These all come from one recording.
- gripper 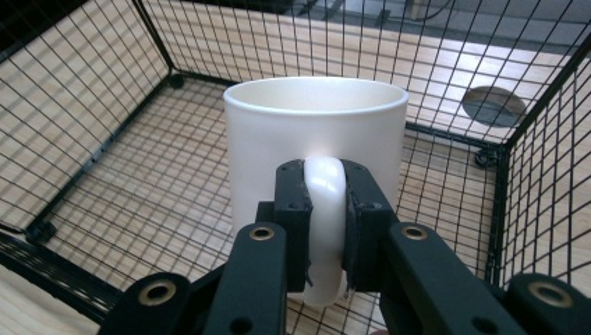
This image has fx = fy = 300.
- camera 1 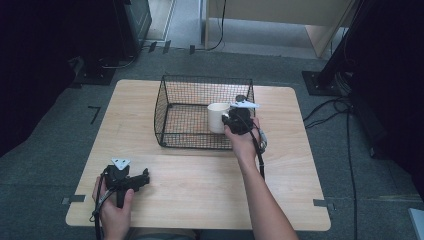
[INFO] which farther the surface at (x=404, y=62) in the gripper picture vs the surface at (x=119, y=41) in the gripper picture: surface at (x=119, y=41) in the gripper picture
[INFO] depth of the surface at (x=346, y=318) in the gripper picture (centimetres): 17.8
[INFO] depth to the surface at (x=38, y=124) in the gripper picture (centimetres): 31.3
